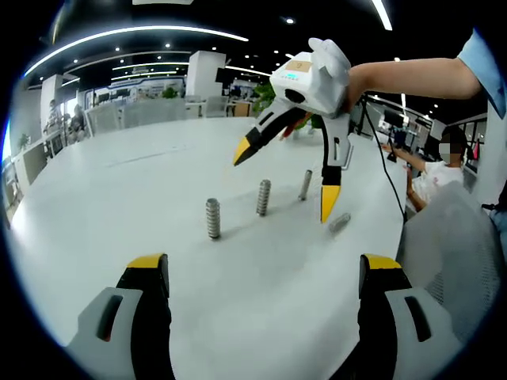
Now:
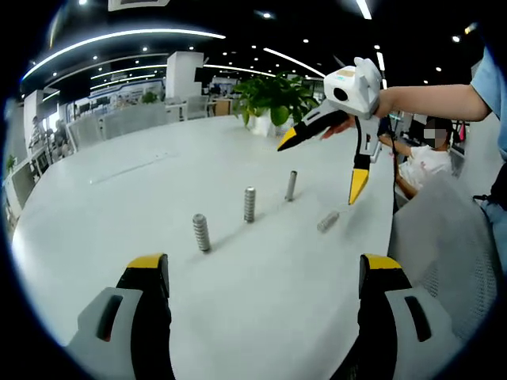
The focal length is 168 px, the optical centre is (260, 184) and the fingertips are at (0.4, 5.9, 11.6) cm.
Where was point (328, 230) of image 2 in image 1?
[338, 232]
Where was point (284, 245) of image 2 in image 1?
[294, 240]
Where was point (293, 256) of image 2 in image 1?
[301, 251]
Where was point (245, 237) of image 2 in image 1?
[256, 230]
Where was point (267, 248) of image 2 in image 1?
[276, 241]
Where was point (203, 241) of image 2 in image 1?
[214, 227]
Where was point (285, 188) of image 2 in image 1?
[299, 187]
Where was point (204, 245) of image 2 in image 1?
[215, 231]
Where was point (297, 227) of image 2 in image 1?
[308, 225]
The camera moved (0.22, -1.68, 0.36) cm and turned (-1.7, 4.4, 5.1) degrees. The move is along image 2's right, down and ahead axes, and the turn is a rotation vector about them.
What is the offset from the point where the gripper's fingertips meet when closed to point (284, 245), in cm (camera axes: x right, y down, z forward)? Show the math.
Match in image 1: (294, 240)
Lens distortion: small
With the camera's turn undone = (294, 240) rotated by (1.7, -4.4, -5.1) degrees = (285, 231)
Parallax in y = 231 − 245 = -14 px
Pixels from centre = 231 − 184 = 47 px
Depth = (focal length × move down − pixels from centre × move ahead) ÷ parallax = (168 × (-1.68) − 47 × 0.36) ÷ (-14) = (-282.24 − 16.92) ÷ (-14) = -299.16 ÷ (-14) = 21.4 cm
Right of the camera ≈ 3.3 cm
Down from the camera ≈ 8.1 cm
From the fingertips = (right, down, depth) − fingertips = (3.3, 8.1, 21.4) − (0.4, 5.9, 11.6) = (2.9, 2.2, 9.8) cm
Between the fingers? no
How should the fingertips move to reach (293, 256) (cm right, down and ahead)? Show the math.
Match in image 1: (301, 251)
Lens distortion: small
With the camera's turn undone = (301, 251) rotated by (1.7, -4.4, -5.1) degrees = (293, 241)
Parallax in y = 241 − 256 = -15 px
Pixels from centre = 241 − 184 = 57 px
Depth = (focal length × move down − pixels from centre × move ahead) ÷ parallax = (168 × (-1.68) − 57 × 0.36) ÷ (-15) = (-282.24 − 20.52) ÷ (-15) = -302.76 ÷ (-15) = 20.2 cm
Right of the camera ≈ 4.3 cm
Down from the camera ≈ 9.3 cm
From the fingertips = (right, down, depth) − fingertips = (4.3, 9.3, 20.2) − (0.4, 5.9, 11.6) = (3.9, 3.4, 8.6) cm
Between the fingers? no
